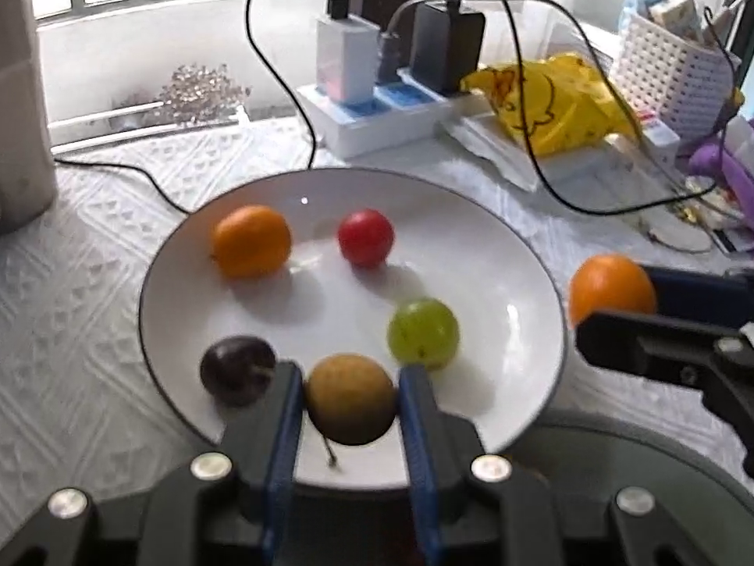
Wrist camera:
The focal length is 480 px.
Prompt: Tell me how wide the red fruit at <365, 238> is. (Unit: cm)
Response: Around 3 cm, I'd say.

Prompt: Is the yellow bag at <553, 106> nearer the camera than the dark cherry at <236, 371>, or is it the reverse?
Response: Should be the dark cherry.

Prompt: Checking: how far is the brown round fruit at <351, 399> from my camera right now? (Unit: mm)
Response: Approximately 111 mm.

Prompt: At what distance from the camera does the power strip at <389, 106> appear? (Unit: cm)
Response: I'd say 33 cm.

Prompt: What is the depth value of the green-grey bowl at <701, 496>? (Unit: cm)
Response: Estimated at 15 cm.

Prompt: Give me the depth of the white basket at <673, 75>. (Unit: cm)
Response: It's about 32 cm away.

